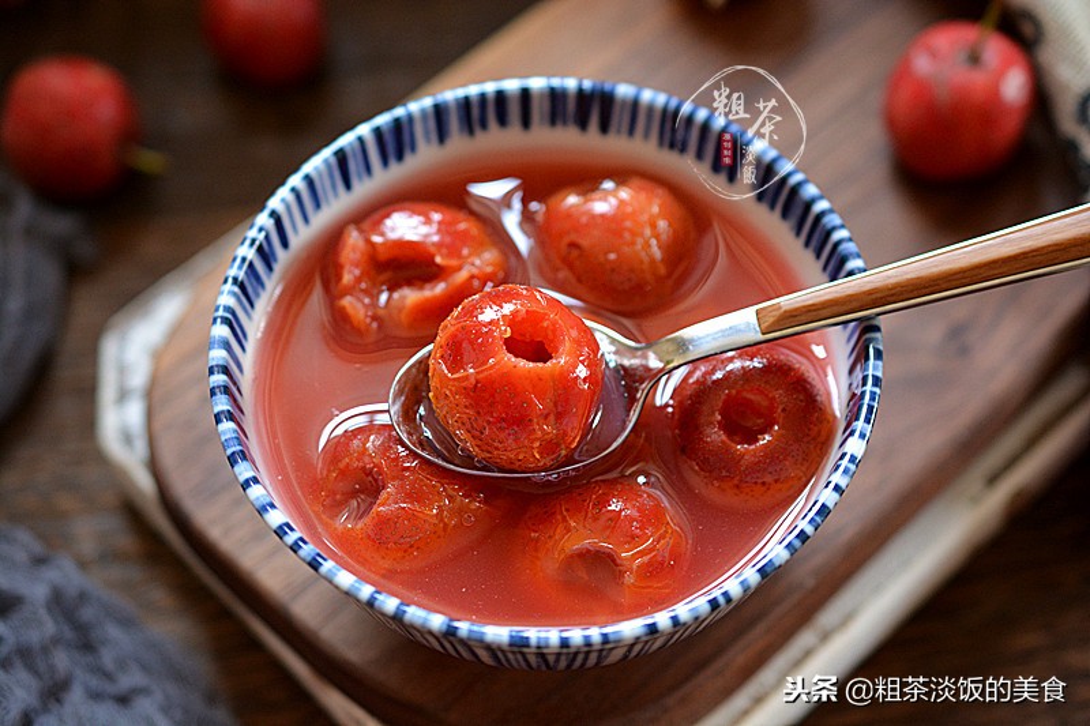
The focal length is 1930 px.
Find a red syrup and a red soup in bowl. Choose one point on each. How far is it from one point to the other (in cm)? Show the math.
Red syrup: at (650, 461), depth: about 32.8 cm
Red soup in bowl: at (601, 271), depth: about 34.1 cm
Difference in the image plane: about 3.4 cm
Depth difference = 34.1 - 32.8 = 1.3 cm
Straight-line distance = sqrt(difference in the image plane^2 + depth difference^2) = sqrt(3.4^2 + 1.3^2) = 3.6 cm
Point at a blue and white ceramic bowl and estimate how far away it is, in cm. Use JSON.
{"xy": [519, 132], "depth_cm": 35.4}
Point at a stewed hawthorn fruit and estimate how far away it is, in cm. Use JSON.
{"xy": [515, 377], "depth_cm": 30.2}
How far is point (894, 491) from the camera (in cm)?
35.7
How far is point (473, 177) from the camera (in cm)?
35.6
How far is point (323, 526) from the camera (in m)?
0.32
